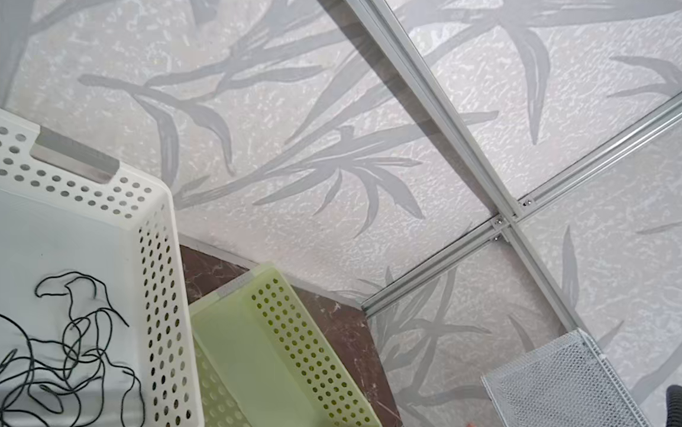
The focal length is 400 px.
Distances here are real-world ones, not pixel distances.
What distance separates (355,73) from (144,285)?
0.36m

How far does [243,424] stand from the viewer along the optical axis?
387mm

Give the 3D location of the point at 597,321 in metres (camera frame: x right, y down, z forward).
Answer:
(0.463, 0.187, 0.744)

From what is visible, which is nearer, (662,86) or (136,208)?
(136,208)

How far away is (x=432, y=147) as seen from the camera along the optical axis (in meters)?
0.68

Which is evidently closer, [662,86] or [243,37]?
[243,37]

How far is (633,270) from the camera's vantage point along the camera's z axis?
29.23 inches

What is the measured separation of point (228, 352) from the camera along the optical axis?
0.52 meters

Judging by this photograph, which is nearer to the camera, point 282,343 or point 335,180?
point 282,343

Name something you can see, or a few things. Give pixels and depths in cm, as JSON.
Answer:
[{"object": "white basket", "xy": [138, 196], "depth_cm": 47.4}]

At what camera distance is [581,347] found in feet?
2.12

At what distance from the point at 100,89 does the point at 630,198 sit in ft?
2.87

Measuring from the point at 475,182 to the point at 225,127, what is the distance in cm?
48.4

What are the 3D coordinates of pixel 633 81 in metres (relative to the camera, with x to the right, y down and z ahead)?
(0.474, -0.196, 0.718)

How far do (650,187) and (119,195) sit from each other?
34.67 inches

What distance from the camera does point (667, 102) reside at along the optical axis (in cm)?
78.7

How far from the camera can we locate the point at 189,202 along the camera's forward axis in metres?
0.58

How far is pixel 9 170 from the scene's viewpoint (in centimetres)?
38.8
